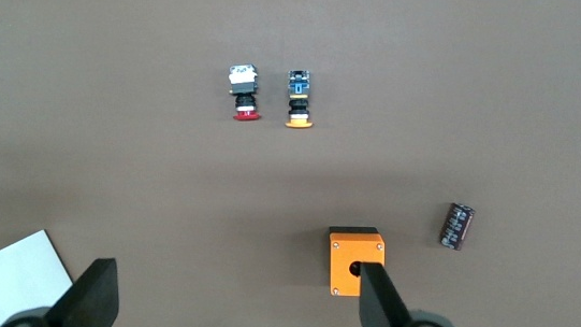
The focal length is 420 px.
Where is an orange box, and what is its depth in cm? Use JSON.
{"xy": [354, 245], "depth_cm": 56.5}
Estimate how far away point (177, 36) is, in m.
0.63
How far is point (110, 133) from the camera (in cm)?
65.1
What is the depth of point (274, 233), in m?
0.64
